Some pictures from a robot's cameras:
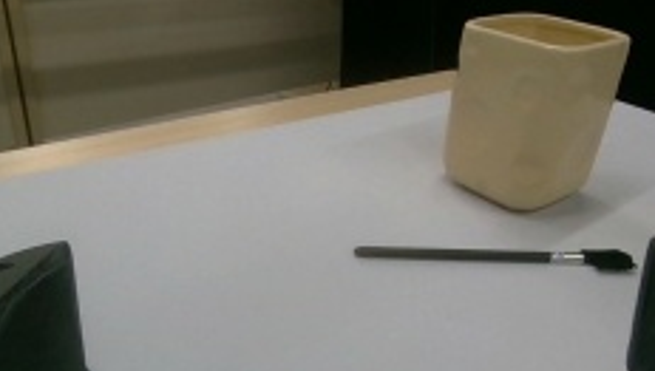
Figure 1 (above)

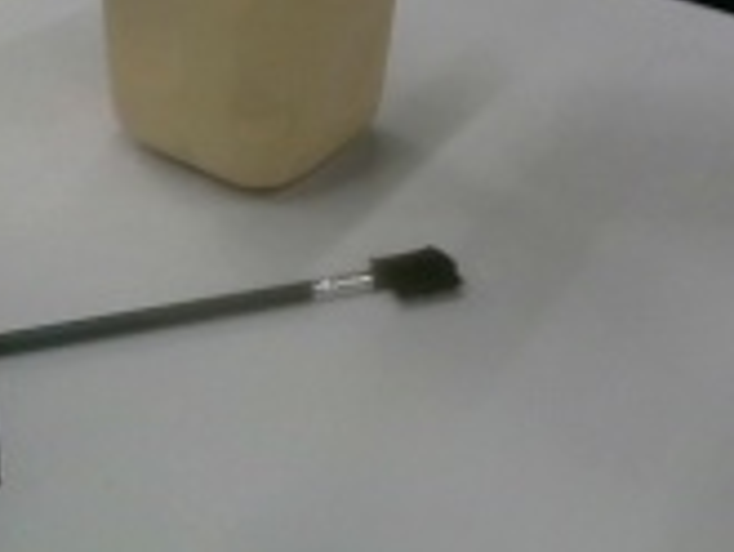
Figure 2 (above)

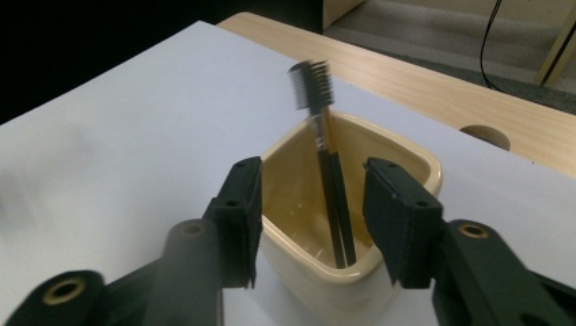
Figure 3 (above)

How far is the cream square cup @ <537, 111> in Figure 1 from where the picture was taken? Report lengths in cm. 37.4 cm
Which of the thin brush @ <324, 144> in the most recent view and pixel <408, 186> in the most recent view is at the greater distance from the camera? The thin brush @ <324, 144> in the most recent view
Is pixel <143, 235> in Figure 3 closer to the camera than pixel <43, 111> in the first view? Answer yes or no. Yes
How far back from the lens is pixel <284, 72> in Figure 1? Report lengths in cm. 185.1 cm
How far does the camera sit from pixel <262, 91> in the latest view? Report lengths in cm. 39.0 cm
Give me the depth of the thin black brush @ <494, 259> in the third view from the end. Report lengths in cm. 35.4 cm
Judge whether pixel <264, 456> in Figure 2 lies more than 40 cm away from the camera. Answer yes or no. No
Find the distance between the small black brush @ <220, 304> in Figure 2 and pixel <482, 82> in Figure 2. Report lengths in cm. 18.9 cm
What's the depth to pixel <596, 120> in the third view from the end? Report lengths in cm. 39.7 cm
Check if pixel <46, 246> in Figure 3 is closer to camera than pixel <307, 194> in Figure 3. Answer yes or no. No
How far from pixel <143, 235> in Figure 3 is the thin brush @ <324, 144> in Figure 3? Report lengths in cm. 20.5 cm
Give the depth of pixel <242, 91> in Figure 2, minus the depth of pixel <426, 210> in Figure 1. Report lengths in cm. -9.9 cm
